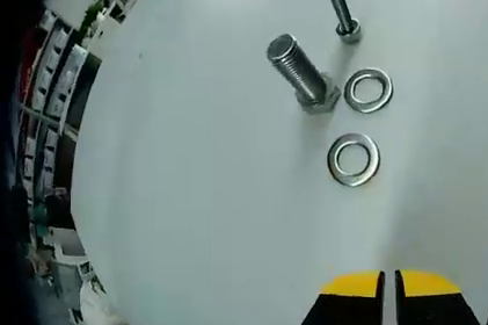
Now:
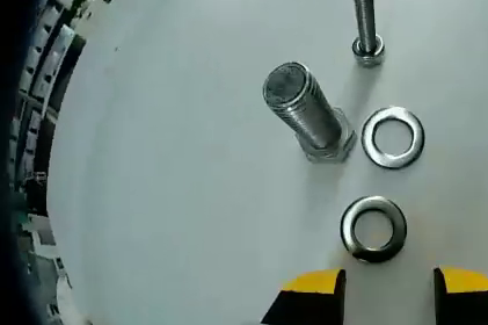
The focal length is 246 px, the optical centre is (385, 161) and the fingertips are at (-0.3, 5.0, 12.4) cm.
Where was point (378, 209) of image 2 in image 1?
[358, 143]
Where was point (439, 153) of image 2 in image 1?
[408, 102]
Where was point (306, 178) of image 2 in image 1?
[300, 125]
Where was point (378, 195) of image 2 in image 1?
[357, 132]
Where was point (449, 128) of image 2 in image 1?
[417, 83]
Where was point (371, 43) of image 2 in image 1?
[349, 24]
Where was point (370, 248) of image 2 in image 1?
[351, 174]
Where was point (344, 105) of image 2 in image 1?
[330, 70]
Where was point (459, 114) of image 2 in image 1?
[424, 69]
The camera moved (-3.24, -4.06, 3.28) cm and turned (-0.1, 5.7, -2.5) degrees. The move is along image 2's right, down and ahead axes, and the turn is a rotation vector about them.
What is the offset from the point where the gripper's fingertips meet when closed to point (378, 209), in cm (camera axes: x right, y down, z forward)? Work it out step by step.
Match in image 1: (358, 143)
Lens distortion: small
With the camera's turn undone = (358, 143) rotated by (0.1, -5.7, 2.5) degrees = (334, 141)
Disparity in y = 141 - 209 = -68 px
Pixels from centre = 141 - 161 = -20 px
Depth = (focal length * move down - pixels from centre * move ahead) / disparity = (246 * (-4.06) - (-20) * 3.28) / (-68) = (-998.76 - (-65.6)) / (-68) = -933.16 / (-68) = 13.7 cm
Right of the camera = (x - centre x) * depth / focal length = (378 - 385) * 13.7 / 246 = -0.4 cm
Down from the camera = (y - centre y) * depth / focal length = (209 - 161) * 13.7 / 246 = 2.7 cm
Offset = (right, down, depth) - fingertips = (-0.4, 2.7, 13.7) - (-0.3, 5.0, 12.4) = (-0.1, -2.3, 1.3) cm
Is that point where the fingertips would close? no
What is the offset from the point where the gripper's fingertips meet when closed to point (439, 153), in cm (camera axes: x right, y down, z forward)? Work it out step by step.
Match in image 1: (408, 102)
Lens distortion: small
With the camera's turn undone = (408, 102) rotated by (0.1, -5.7, 2.5) degrees = (386, 102)
Disparity in x = 386 - 439 = -53 px
Pixels from centre = 386 - 385 = 1 px
Depth = (focal length * move right - pixels from centre * move ahead) / disparity = (246 * (-3.24) - 1 * 3.28) / (-53) = (-797.04 - 3.28) / (-53) = -800.32 / (-53) = 15.1 cm
Right of the camera = (x - centre x) * depth / focal length = (439 - 385) * 15.1 / 246 = 3.3 cm
Down from the camera = (y - centre y) * depth / focal length = (153 - 161) * 15.1 / 246 = -0.5 cm
Offset = (right, down, depth) - fingertips = (3.3, -0.5, 15.1) - (-0.3, 5.0, 12.4) = (3.6, -5.5, 2.7) cm
Is that point where the fingertips would close? no
